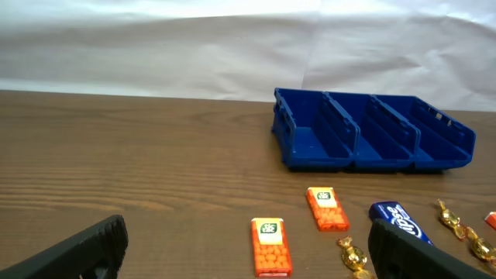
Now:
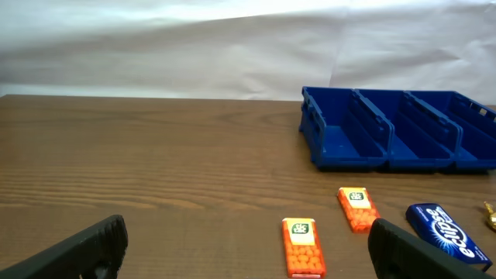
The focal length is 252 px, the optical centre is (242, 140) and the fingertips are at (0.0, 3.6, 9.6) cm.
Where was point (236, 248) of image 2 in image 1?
[204, 249]
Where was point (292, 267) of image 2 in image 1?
[260, 267]
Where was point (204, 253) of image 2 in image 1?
[172, 255]
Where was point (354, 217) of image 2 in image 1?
[321, 216]
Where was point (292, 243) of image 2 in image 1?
[260, 243]
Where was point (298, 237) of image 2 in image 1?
[267, 237]
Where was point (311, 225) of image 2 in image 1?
[279, 225]
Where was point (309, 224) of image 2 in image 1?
[278, 223]
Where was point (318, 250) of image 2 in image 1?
[286, 249]
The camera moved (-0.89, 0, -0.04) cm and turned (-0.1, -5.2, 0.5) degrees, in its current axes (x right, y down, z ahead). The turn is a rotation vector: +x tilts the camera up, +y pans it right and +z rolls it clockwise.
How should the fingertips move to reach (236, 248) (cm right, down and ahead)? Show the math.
In image 1: (204, 249)
Lens distortion: small
With the camera's turn undone = (204, 249) rotated by (0.1, 5.2, -0.5) degrees = (228, 248)
Parallax in x = 228 − 236 = -8 px, too small to triangulate
Depth ≈ 27.5 cm
Right of the camera = (x − centre x) × depth / focal length = (236 − 242) × 27.5 / 252 = -0.7 cm
Down from the camera = (y − centre y) × depth / focal length = (248 − 140) × 27.5 / 252 = 11.8 cm
Offset = (right, down, depth) − fingertips = (-0.7, 11.8, 27.5) − (0.0, 3.6, 9.6) = (-0.7, 8.2, 17.9) cm
Would closing now pinch that exact spot? no
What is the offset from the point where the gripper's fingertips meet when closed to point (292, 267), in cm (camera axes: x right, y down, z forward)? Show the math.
In image 1: (260, 267)
Lens distortion: small
With the camera's turn undone = (260, 267) rotated by (0.1, 5.2, -0.5) degrees = (284, 268)
Parallax in x = 284 − 292 = -8 px, too small to triangulate
Depth ≈ 25.0 cm
Right of the camera ≈ 5.0 cm
Down from the camera ≈ 12.8 cm
Offset = (right, down, depth) − fingertips = (5.0, 12.8, 25.0) − (0.0, 3.6, 9.6) = (5.0, 9.2, 15.4) cm
Would closing now pinch that exact spot? no
